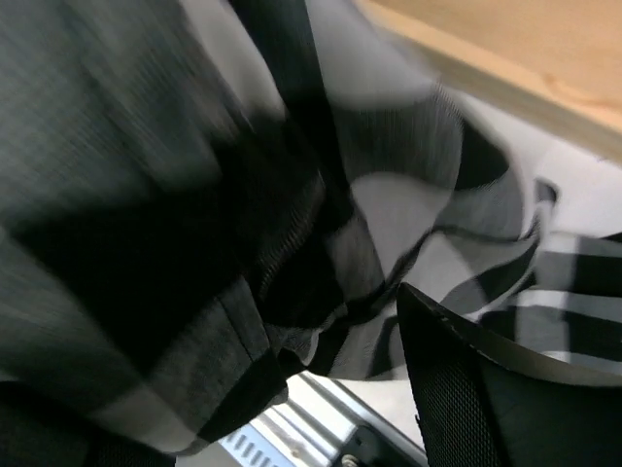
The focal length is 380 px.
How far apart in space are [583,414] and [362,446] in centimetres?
33.2

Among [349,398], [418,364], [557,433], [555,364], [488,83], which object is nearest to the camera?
[557,433]

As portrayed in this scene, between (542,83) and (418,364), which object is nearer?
(418,364)

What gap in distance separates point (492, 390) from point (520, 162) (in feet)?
1.026

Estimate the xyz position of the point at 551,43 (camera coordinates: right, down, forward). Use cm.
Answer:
(21.0, -16.8, 32.8)

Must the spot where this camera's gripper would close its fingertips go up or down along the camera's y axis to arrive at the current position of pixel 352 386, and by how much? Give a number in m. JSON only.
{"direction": "down", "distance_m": 0.121}

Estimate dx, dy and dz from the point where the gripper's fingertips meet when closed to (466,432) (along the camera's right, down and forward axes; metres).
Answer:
(0.039, 0.024, -0.064)

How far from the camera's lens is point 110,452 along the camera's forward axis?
0.075 metres

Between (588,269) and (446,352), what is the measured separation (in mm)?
277

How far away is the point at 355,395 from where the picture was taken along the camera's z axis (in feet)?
1.170

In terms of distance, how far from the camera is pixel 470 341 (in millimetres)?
89

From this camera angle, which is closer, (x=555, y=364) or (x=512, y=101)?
(x=555, y=364)

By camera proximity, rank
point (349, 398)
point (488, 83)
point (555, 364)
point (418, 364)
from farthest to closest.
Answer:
point (349, 398)
point (488, 83)
point (418, 364)
point (555, 364)

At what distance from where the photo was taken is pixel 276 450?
372 mm

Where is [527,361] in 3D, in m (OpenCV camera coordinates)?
(0.044, 0.025, 0.077)

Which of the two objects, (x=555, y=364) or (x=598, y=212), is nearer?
(x=555, y=364)

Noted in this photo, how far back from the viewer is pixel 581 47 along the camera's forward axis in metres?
0.320

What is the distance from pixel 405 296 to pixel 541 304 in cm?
22.7

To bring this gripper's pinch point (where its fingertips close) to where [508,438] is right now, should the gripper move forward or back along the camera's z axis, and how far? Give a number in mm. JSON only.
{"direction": "back", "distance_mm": 82}

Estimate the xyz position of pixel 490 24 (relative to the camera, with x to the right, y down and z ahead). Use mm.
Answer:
(164, -194, 345)

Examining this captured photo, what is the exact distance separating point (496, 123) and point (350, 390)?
11.02 inches

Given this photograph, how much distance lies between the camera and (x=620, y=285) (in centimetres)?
28.8

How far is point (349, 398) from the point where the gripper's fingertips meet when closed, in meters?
0.250

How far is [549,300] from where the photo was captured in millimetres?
302

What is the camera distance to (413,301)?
12.7 centimetres

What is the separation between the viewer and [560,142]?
0.323 metres
